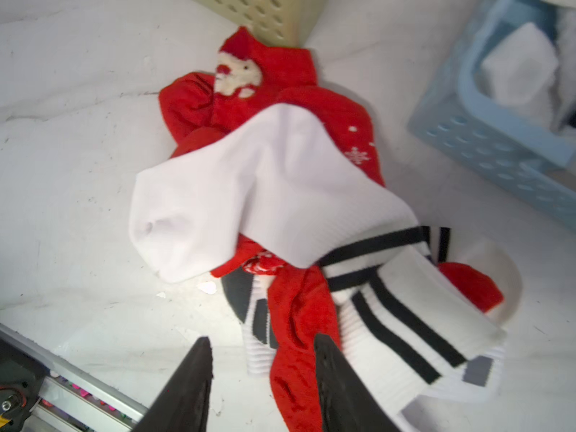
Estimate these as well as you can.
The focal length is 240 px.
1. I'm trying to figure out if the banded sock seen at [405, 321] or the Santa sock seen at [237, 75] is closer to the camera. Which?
The banded sock is closer to the camera.
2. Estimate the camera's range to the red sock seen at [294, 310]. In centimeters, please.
Close to 17.8 centimeters.
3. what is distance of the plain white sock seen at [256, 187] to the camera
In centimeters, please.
16.1 centimeters, roughly.
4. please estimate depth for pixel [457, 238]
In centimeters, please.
It's 20.1 centimeters away.
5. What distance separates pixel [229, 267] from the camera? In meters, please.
It's about 0.178 meters away.
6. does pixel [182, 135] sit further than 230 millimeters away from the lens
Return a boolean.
False
